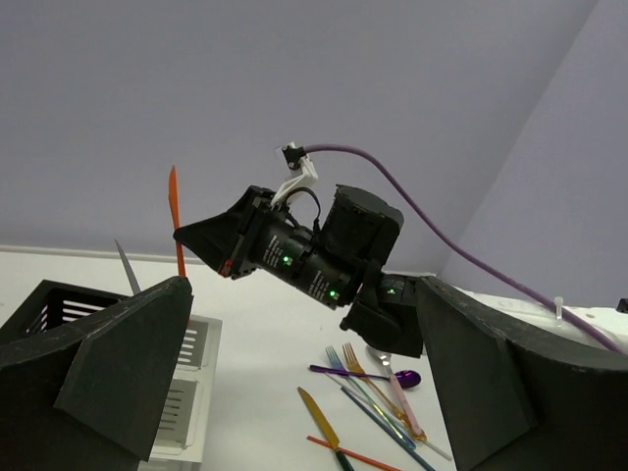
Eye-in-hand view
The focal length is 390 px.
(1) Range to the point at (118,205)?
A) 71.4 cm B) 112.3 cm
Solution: A) 71.4 cm
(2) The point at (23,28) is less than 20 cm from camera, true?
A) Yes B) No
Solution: B) No
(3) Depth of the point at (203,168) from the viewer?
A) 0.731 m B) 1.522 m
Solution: A) 0.731 m
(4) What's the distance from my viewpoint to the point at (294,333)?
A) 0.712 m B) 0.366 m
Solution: A) 0.712 m
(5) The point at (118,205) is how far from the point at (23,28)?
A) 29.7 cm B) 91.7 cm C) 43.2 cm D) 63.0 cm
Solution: A) 29.7 cm
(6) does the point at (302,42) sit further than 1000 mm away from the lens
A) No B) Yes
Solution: A) No
